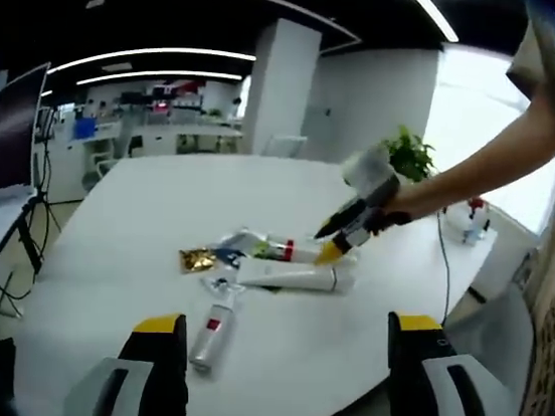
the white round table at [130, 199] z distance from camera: 19.8 inches
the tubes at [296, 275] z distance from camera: 12.6 inches
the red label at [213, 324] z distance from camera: 8.2 inches
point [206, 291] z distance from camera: 11.2 inches
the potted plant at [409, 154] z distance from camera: 35.9 inches
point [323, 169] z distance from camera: 49.3 inches
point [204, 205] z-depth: 21.4 inches
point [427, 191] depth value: 9.8 inches
